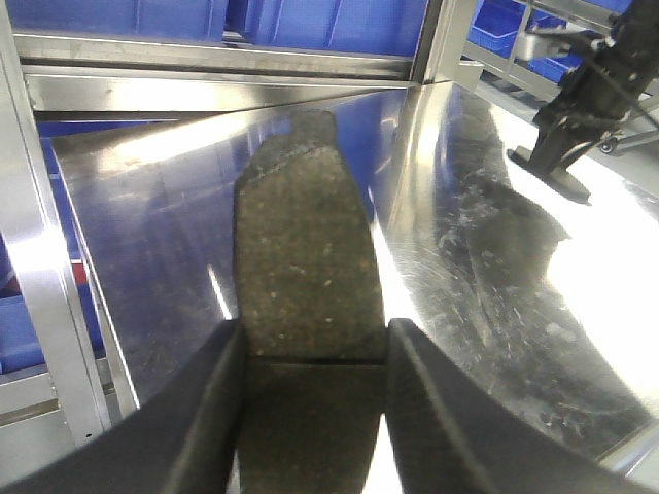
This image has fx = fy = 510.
Work out how far the spot at 539,413 is from the camera's viewpoint.
[A] 105.1 cm
[B] 60.7 cm
[C] 20.2 cm
[D] 35.0 cm
[D] 35.0 cm
Find the real distance, not the image one, between the spot at 432,300 and the spot at 539,413.
[A] 11.5 cm
[B] 6.1 cm
[A] 11.5 cm
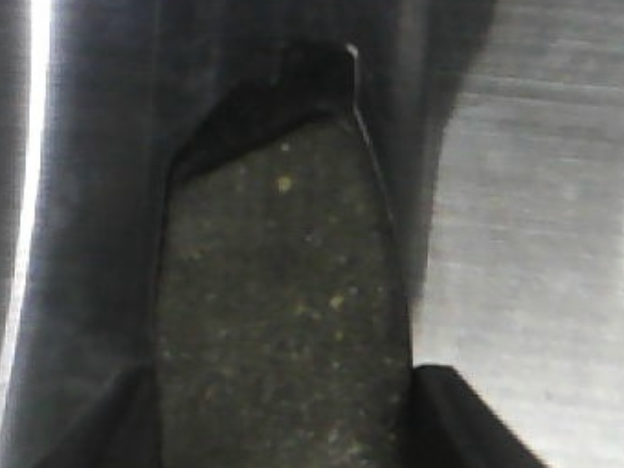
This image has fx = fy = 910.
Work out how far the spot at 588,33 is from the camera's viewpoint.
[A] 14.5 cm
[B] 8.2 cm
[A] 14.5 cm
Find the real distance, not the image one, between the spot at 257,184 and the spot at 588,33.
[A] 3.8 cm
[B] 6.4 cm
[C] 2.3 cm
[D] 1.4 cm
[B] 6.4 cm
